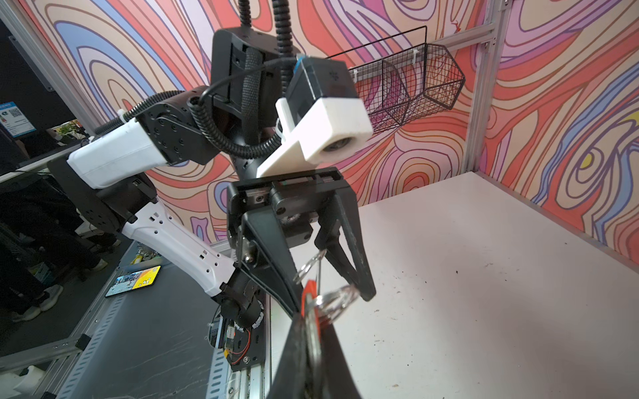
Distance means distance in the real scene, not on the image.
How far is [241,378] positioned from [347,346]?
0.214m

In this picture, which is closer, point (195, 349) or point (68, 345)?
point (195, 349)

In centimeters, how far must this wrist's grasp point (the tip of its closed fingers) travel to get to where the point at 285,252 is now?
5.5

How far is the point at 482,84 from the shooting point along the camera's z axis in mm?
638

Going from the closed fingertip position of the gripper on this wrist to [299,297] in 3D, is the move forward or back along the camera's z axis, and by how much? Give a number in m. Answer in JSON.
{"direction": "forward", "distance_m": 0.042}

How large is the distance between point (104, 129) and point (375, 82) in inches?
22.67

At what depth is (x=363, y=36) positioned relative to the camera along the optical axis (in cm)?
54.8

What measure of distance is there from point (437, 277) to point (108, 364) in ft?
2.551

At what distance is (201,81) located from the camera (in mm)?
543

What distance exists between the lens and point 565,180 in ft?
1.721

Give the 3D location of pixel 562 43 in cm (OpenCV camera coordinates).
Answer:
(53.9, -30.8, 47.2)

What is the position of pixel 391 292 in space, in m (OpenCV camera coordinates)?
(0.188, 0.194, 0.495)

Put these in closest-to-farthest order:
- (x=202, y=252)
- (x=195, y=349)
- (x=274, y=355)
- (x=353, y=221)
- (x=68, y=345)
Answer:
(x=353, y=221) → (x=202, y=252) → (x=274, y=355) → (x=195, y=349) → (x=68, y=345)

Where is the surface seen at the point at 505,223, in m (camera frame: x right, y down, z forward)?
(0.500, 0.058, 0.561)

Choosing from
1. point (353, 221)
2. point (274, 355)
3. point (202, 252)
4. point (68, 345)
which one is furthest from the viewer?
point (68, 345)

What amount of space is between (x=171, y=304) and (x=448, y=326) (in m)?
0.664

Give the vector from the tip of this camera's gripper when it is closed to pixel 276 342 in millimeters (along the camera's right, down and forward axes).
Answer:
(-64, 236, 380)

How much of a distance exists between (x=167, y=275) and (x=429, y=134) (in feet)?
3.039

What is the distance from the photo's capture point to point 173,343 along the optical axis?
52.1cm

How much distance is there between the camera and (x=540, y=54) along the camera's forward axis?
0.514 metres

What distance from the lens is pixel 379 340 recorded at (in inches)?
16.90

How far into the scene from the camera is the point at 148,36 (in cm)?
48.7

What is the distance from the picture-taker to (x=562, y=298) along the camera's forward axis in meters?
0.411

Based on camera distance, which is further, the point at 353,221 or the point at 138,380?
the point at 138,380

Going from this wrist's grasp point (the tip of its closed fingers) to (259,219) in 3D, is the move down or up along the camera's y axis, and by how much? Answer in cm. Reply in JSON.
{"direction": "up", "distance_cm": 3.8}

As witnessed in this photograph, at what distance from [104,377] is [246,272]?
0.605 meters

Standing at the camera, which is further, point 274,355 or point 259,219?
point 274,355
